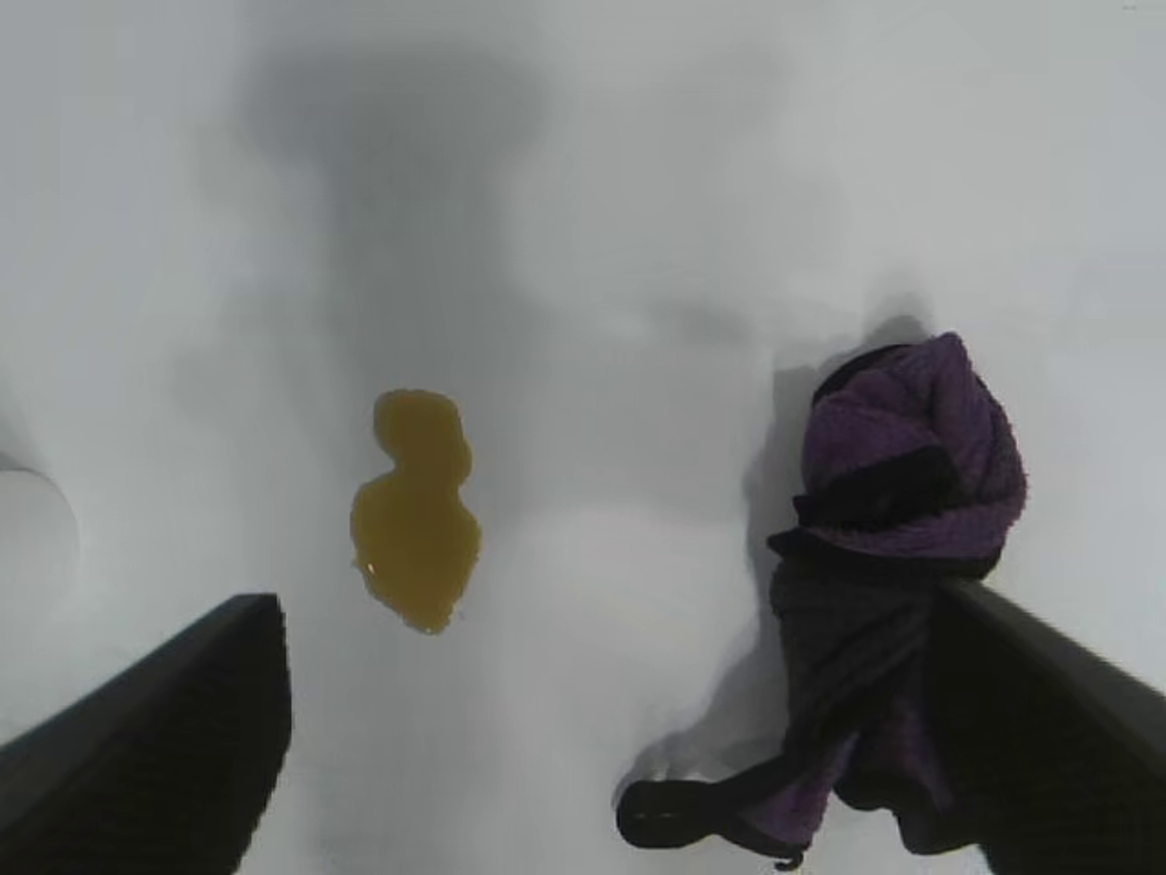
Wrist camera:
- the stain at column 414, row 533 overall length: 2.8 inches
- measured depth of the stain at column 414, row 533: 11.1 inches
